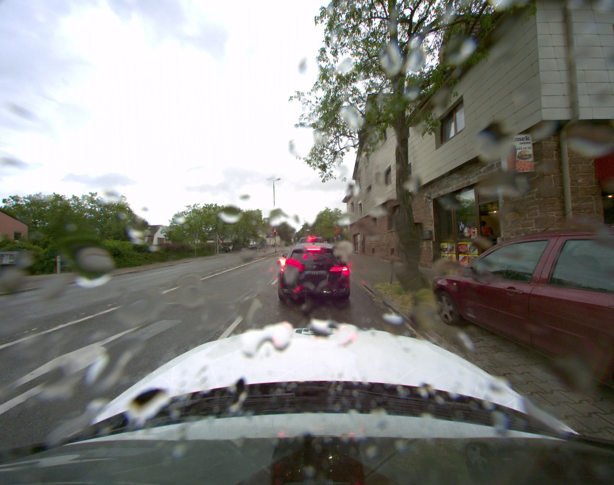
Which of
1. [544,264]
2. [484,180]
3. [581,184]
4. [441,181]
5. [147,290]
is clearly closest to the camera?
[544,264]

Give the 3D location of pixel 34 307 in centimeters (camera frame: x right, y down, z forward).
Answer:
(-735, 174, 610)

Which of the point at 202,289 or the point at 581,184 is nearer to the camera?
the point at 581,184

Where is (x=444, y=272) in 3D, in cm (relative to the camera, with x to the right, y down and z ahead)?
(228, 53, 393)

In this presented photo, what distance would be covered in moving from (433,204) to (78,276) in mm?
19546

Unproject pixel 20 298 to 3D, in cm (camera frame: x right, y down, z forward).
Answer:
(-965, 188, 763)

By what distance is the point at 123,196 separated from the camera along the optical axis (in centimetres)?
5600

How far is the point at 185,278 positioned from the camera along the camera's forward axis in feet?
33.3

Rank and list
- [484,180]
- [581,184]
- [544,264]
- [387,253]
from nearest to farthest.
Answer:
[544,264] < [581,184] < [484,180] < [387,253]

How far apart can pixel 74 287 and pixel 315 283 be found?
11417mm

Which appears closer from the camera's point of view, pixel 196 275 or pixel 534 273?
pixel 534 273

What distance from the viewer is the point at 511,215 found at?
613 cm

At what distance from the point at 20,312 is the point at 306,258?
7187 mm

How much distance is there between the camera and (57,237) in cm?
3395

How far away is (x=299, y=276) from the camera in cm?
544

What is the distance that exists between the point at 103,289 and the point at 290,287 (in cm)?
787

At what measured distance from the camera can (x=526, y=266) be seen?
2454 mm

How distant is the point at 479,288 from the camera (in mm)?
3063

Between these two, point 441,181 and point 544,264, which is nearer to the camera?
point 544,264

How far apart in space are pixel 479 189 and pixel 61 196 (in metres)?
79.2

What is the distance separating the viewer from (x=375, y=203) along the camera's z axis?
16.7 m

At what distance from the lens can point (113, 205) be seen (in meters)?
53.3

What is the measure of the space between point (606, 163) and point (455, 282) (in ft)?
16.5
